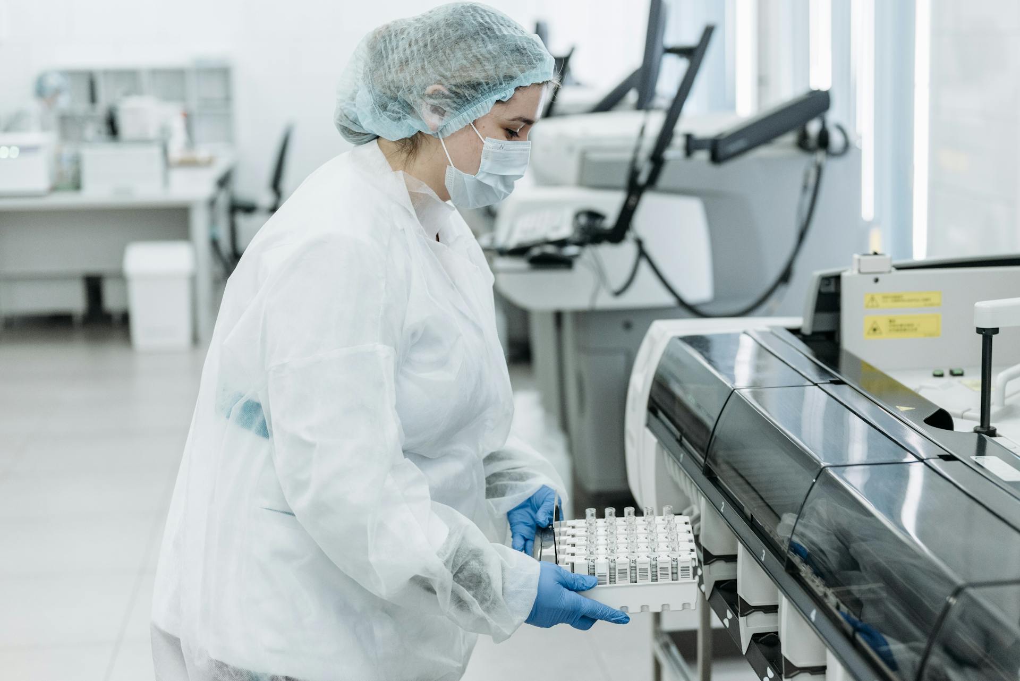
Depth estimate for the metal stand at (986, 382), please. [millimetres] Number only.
2484
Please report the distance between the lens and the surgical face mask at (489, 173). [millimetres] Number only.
2516
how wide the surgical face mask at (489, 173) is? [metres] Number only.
0.153
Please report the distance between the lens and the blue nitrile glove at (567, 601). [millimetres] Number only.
2403
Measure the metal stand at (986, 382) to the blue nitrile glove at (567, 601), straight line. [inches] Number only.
28.9
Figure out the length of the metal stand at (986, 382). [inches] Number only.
6.5
